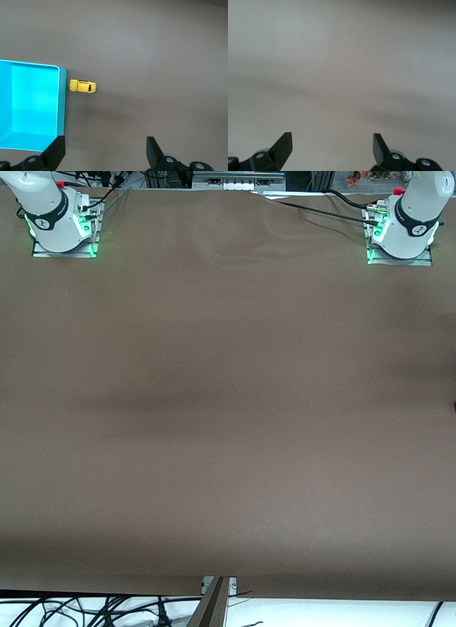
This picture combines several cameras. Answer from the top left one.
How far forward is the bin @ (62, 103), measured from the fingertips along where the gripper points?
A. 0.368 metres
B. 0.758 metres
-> A
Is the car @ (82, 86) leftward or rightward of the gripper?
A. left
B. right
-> A
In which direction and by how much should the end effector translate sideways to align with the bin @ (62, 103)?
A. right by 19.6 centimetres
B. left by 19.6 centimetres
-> B
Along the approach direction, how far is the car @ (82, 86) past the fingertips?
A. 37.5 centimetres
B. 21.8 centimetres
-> A
